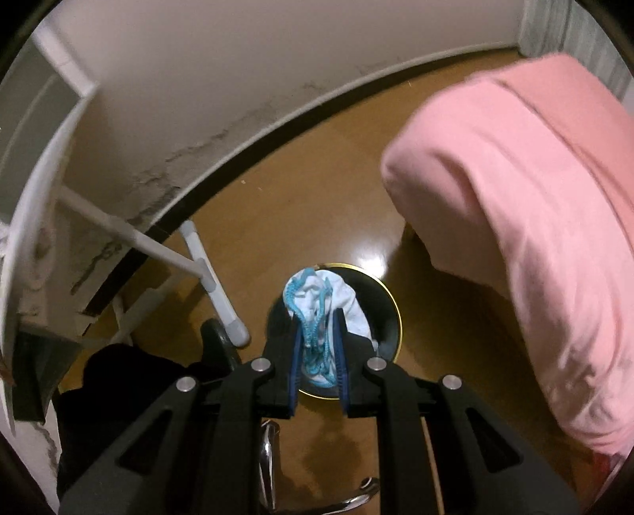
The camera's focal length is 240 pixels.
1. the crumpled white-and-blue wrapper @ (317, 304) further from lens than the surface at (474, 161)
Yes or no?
no
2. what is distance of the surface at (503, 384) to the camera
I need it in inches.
It's about 19.5 inches away.
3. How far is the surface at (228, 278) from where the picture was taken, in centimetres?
The surface at (228, 278) sits about 76.6 centimetres away.
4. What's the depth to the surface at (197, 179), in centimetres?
79.1 centimetres from the camera.
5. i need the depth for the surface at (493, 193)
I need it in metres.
I'd estimate 0.219 metres.
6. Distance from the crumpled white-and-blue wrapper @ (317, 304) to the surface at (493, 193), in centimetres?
They're about 24.6 centimetres apart.
